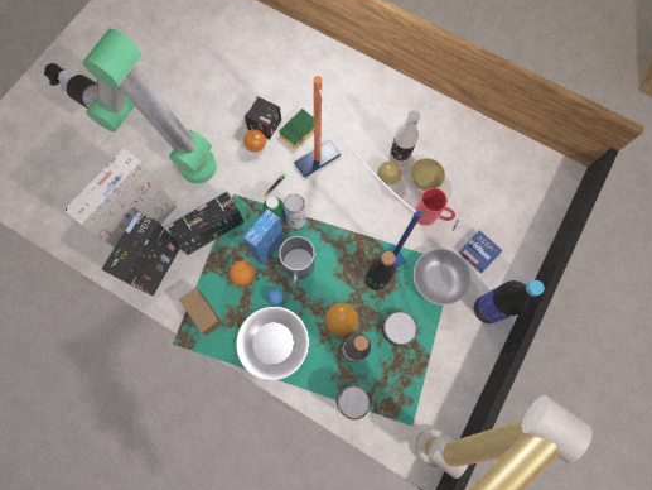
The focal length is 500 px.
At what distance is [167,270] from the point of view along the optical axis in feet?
4.322

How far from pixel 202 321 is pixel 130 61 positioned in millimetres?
609

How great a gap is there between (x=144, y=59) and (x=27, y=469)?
1508 mm

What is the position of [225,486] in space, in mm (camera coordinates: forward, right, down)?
(1815, -364, 870)

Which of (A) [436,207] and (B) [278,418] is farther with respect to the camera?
(B) [278,418]

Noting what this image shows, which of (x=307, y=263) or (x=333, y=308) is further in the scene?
(x=307, y=263)

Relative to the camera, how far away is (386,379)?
1.256m

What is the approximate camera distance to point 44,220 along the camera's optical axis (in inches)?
53.28

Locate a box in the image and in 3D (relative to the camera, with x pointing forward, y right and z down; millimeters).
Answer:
(479,251), at (1323, 408, 18)

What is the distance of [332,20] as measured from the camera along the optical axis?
1.456 meters

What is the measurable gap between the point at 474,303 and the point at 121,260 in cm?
87.7

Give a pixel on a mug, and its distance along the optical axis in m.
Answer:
[434, 203], 1.361 m

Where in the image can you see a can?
(294, 211)

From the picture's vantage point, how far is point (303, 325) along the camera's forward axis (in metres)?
1.272

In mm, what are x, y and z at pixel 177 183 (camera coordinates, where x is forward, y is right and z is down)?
(1389, -418, -172)

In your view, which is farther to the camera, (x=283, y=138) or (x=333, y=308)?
(x=283, y=138)

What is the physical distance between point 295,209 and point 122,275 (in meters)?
0.427

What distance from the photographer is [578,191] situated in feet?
4.546

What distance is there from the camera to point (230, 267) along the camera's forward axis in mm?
1326

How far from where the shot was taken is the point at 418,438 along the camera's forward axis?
1201mm
